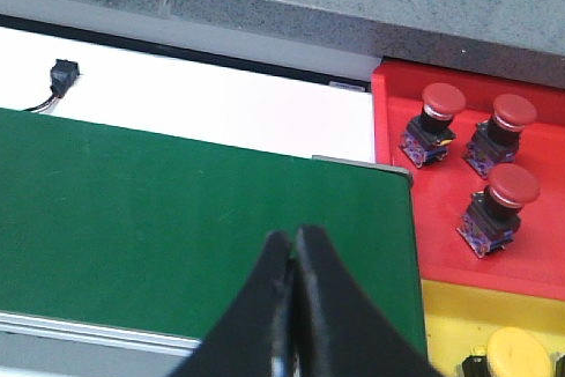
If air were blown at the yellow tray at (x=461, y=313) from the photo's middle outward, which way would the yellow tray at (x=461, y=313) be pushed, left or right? right
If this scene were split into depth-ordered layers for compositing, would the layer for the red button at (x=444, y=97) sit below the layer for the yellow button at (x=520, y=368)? yes
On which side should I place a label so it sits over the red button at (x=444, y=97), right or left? right
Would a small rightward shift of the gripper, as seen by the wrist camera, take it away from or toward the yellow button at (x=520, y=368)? toward
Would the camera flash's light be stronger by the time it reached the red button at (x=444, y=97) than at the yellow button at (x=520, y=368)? no
